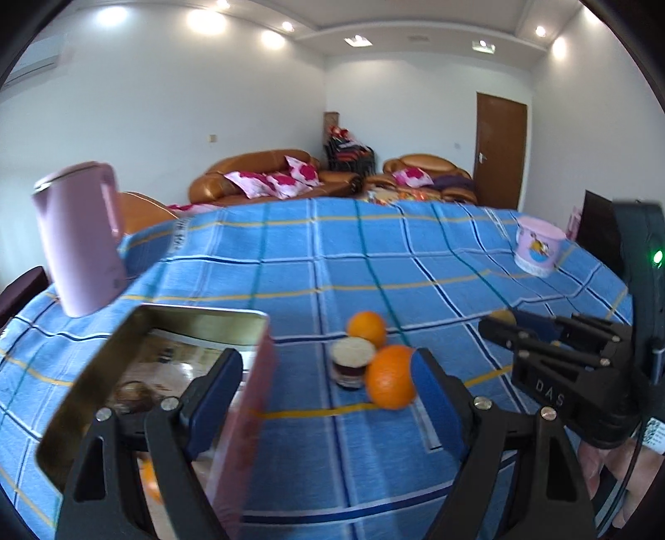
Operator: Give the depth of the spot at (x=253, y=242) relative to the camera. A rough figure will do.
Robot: 38 cm
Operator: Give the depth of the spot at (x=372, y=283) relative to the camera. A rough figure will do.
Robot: 32 cm
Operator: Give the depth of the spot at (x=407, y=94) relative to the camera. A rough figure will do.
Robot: 314 cm
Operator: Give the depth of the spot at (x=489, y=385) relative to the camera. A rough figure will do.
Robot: 17 cm
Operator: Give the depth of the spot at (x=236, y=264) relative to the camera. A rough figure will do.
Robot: 35 cm
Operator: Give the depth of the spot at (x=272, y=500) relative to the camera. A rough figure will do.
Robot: 11 cm
